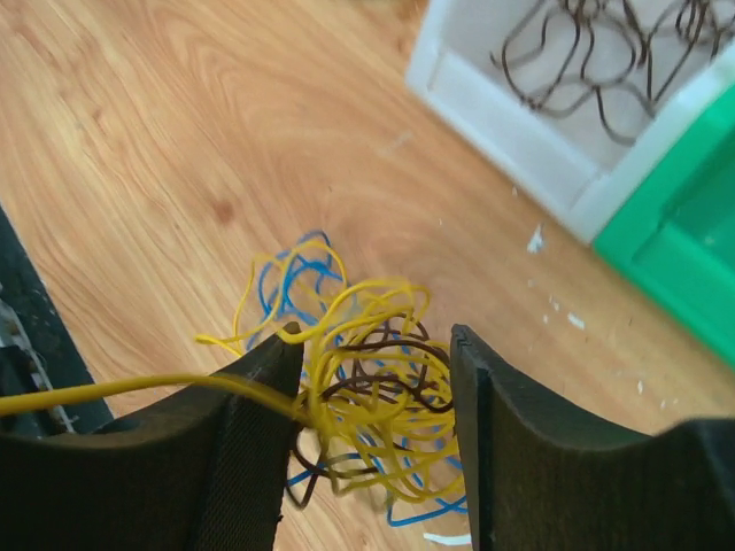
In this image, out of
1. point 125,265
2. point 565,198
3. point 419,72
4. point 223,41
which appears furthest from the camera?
point 223,41

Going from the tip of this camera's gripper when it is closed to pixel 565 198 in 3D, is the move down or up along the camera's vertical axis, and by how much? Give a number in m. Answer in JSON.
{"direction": "up", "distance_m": 0.051}

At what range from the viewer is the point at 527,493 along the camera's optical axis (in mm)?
63

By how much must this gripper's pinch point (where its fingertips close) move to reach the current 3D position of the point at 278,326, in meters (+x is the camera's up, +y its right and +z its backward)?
(-0.008, -0.049, -0.111)

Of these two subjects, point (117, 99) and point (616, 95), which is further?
point (117, 99)

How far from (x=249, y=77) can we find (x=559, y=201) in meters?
0.210

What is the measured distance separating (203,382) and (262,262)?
0.178 meters

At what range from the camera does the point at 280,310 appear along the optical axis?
0.861 ft

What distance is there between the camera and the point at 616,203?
0.183 meters

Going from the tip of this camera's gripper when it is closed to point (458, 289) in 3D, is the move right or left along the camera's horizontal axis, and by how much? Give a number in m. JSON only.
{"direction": "right", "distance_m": 0.041}

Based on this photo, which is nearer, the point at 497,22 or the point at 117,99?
the point at 497,22

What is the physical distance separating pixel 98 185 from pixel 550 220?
275 millimetres

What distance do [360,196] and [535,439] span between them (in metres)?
0.215

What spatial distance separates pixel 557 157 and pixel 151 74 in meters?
0.275

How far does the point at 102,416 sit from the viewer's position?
0.937 feet

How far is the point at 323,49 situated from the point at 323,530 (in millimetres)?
265

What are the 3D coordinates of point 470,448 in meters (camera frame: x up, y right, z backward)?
(-0.038, 0.022, -0.106)

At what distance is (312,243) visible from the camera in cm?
26.8

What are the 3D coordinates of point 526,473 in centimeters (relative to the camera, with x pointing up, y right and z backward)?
(-2.6, 2.1, -6.3)

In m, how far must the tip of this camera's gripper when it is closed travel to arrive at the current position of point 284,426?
0.040

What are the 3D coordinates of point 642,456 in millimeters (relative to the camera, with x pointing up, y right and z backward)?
(-15, 23, -40)

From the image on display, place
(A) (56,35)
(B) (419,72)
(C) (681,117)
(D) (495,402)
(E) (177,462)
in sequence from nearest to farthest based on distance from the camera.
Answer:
(E) (177,462) → (D) (495,402) → (C) (681,117) → (B) (419,72) → (A) (56,35)

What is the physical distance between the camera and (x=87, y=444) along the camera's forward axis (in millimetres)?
48

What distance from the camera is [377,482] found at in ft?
0.733

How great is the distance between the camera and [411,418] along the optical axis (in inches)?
8.56

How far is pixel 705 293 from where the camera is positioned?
0.172 m

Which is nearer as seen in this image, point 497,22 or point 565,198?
point 565,198
